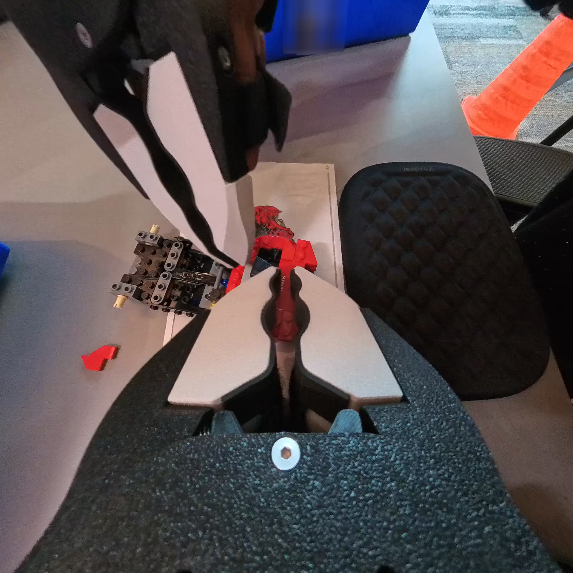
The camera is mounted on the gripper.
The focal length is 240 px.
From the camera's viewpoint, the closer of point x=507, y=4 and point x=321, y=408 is point x=321, y=408.
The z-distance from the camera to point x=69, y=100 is 11 centimetres.
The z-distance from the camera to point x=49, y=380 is 15 centimetres.
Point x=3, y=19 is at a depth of 27 centimetres.
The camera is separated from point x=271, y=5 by 11 centimetres.
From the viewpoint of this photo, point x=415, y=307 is 16 centimetres away.
